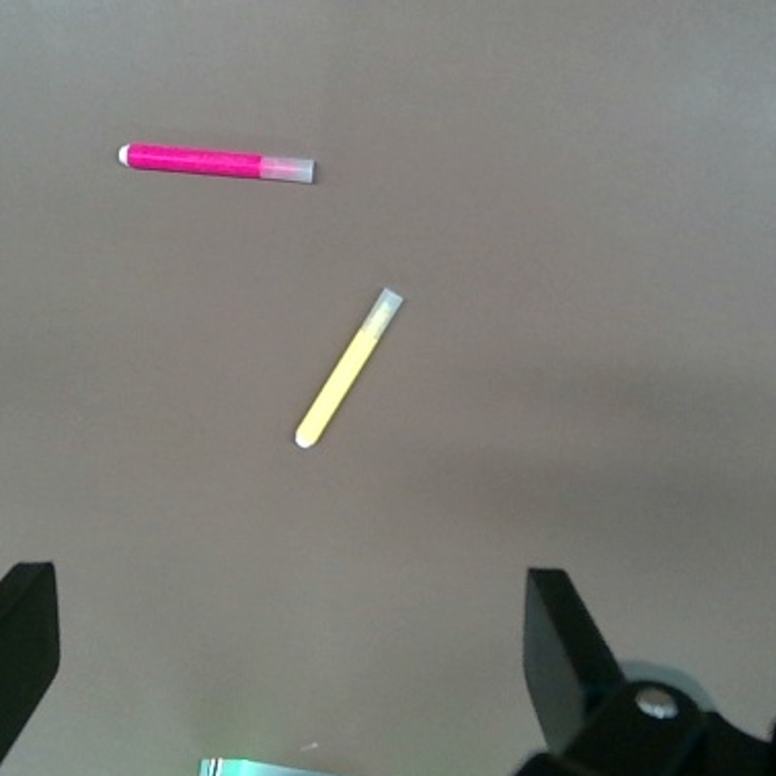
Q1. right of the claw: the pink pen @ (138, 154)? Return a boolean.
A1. false

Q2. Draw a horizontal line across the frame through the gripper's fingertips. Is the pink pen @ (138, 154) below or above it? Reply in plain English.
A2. In the frame, the pink pen @ (138, 154) is above the gripper's fingertips.

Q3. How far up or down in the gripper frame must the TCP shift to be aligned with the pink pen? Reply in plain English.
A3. Offset is 4.4 inches up.

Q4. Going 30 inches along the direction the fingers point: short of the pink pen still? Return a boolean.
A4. false

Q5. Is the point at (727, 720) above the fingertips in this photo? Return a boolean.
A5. False.

